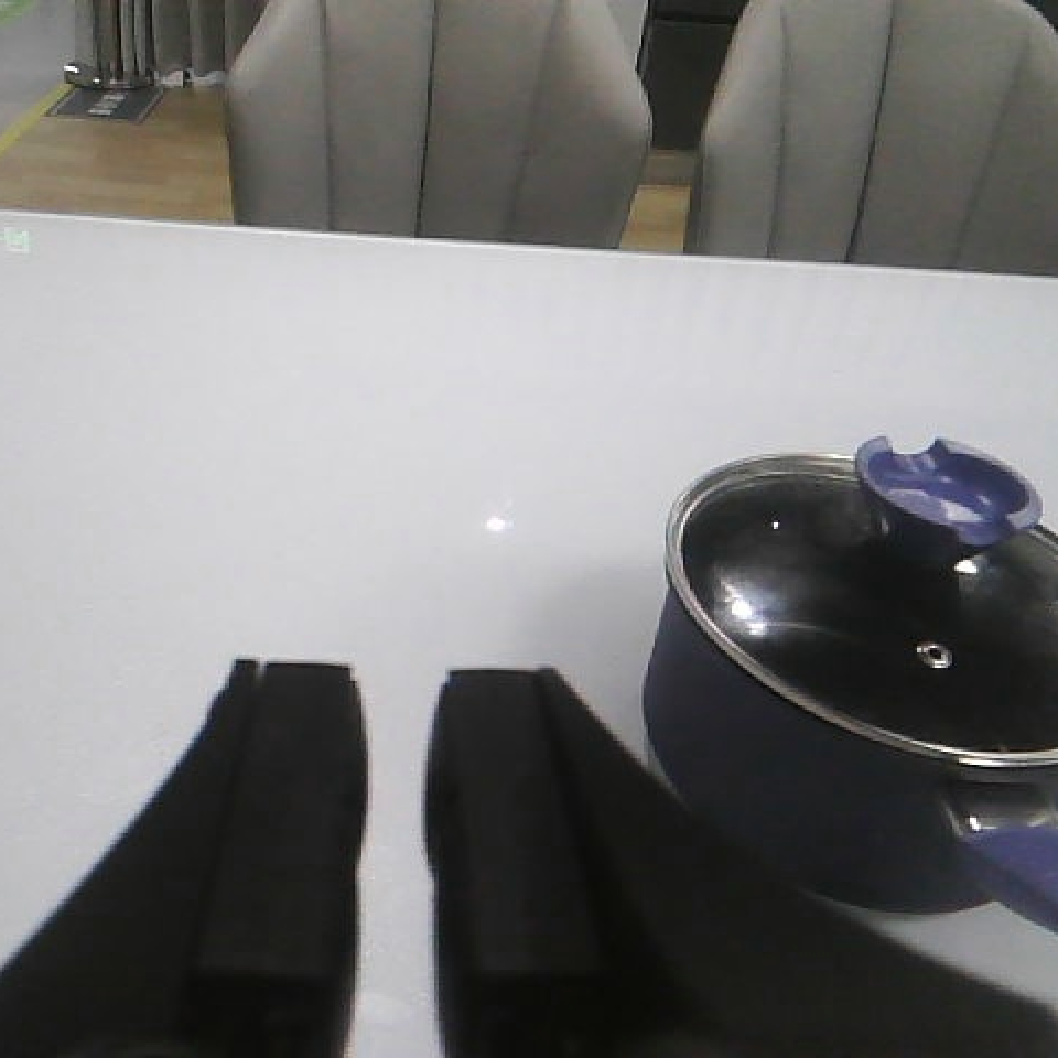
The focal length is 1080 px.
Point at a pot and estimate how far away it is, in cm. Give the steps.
Pixel: (882, 673)
Edges: (879, 439), (879, 907)
Size in the image = 907 - 439 = 468 px
True size ≈ 16.1 cm
Distance = focal length · true size / size in the image = 1080 · 16.1 / 468 = 37.2 cm
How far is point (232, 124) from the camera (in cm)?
120.3
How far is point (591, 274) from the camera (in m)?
0.854
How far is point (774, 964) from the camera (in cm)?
7.4
